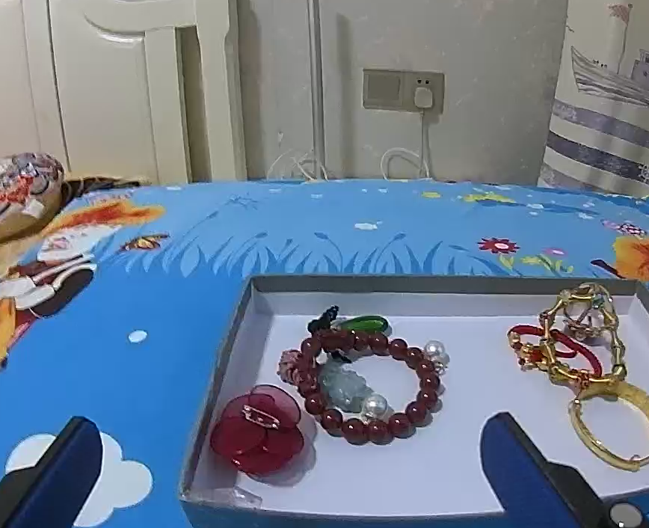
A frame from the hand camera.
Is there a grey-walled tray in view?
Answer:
Yes.
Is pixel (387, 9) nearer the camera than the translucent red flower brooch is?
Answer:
No.
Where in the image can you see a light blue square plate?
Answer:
I can't see the light blue square plate here.
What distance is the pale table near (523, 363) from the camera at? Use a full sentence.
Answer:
This photo doesn't show any pale table.
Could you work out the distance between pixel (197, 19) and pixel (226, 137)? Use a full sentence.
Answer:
A straight line from pixel (197, 19) to pixel (226, 137) would be 26.6 cm long.
